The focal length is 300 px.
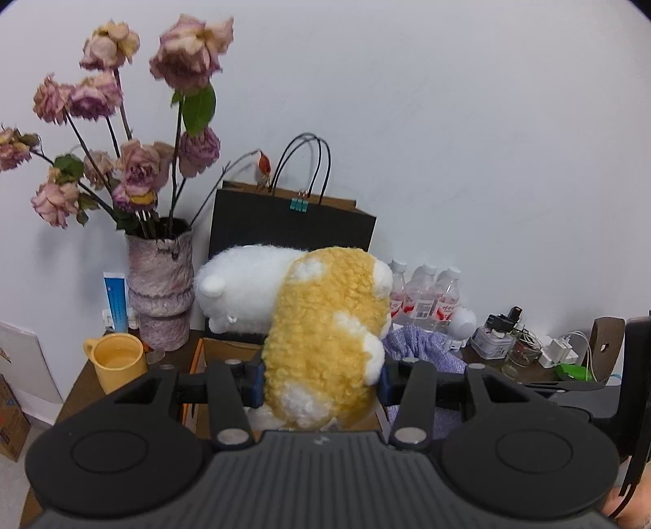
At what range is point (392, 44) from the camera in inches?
17.78

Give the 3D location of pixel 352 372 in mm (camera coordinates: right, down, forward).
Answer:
(11, 36, 106)

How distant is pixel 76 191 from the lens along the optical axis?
0.957ft

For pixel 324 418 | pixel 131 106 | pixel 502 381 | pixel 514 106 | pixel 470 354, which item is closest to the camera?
pixel 502 381

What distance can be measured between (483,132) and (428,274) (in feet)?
1.145

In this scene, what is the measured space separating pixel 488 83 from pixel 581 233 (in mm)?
589

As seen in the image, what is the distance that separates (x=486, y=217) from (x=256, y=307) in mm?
661

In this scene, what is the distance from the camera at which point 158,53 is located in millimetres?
182

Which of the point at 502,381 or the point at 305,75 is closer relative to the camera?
the point at 502,381

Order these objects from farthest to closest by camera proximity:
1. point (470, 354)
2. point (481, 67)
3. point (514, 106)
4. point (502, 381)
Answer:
point (470, 354)
point (514, 106)
point (481, 67)
point (502, 381)

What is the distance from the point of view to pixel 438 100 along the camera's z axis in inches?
20.09

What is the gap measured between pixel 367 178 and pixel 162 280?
417mm

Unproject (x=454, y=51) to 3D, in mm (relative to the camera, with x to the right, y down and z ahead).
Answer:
(275, -463, 464)

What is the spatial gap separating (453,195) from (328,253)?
556 millimetres

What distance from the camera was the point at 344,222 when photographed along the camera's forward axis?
0.470 meters

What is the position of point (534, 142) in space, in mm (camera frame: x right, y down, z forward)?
(528, -327, 570)

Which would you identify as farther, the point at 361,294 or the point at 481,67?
the point at 481,67

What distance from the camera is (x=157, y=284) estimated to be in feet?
1.500

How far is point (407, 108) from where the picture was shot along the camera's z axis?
51.3 cm

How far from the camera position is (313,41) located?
17.09 inches

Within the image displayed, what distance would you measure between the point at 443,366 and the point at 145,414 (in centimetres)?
24.2

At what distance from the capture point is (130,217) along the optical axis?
0.407m
